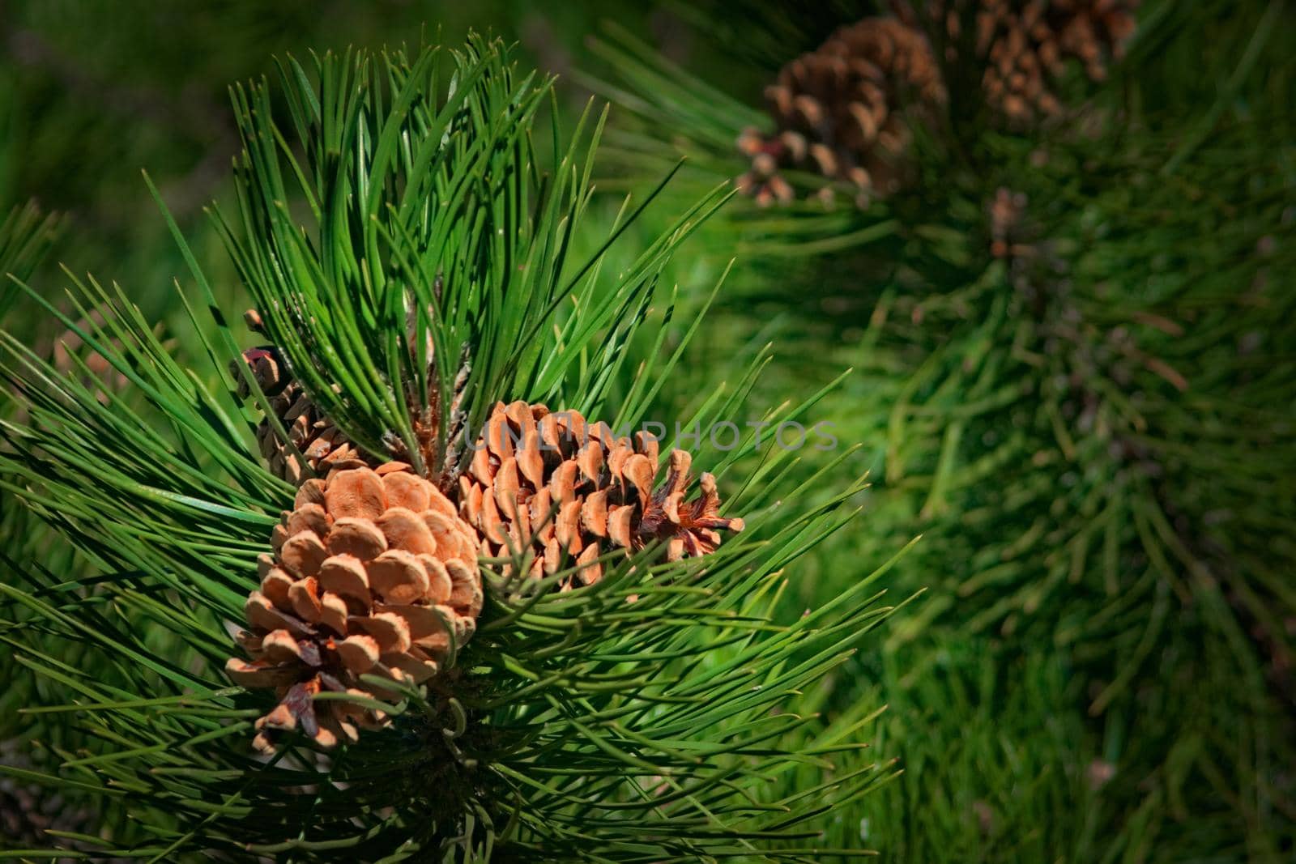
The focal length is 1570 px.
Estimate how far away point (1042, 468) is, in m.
0.509
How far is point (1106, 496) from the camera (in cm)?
51.4
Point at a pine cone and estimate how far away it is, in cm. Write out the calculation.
Pixel: (358, 597)
Edge pixels: (257, 747), (431, 483)
Span in pixels = √((431 - 257)² + (747 - 483)²) = 316 px
Actual span ≈ 6.1 cm
Depth = focal length × actual span / span in pixels = 1570 × 6.1 / 316 = 30.3 cm
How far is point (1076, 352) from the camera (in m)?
0.507
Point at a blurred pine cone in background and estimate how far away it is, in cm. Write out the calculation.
Pixel: (846, 112)
Edge pixels: (747, 192), (926, 41)
Span in pixels = √((926 - 747)² + (192 - 41)²) = 234 px
Actual span ≈ 7.6 cm
Depth = focal length × actual span / span in pixels = 1570 × 7.6 / 234 = 51.0 cm
